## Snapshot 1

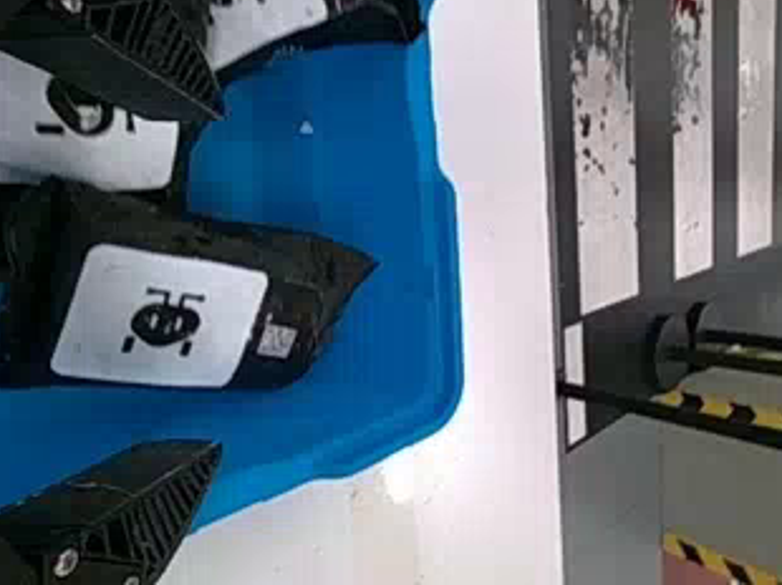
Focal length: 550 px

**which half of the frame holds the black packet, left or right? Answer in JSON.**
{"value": "left"}

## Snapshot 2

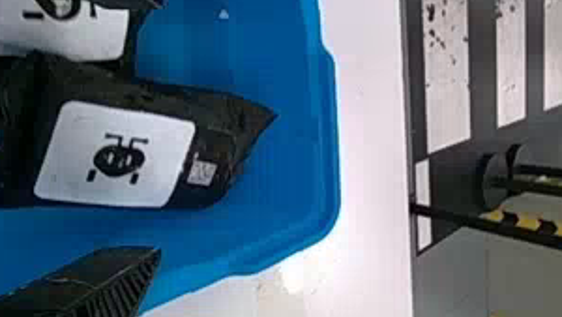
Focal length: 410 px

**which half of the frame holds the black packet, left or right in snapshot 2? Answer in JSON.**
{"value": "left"}

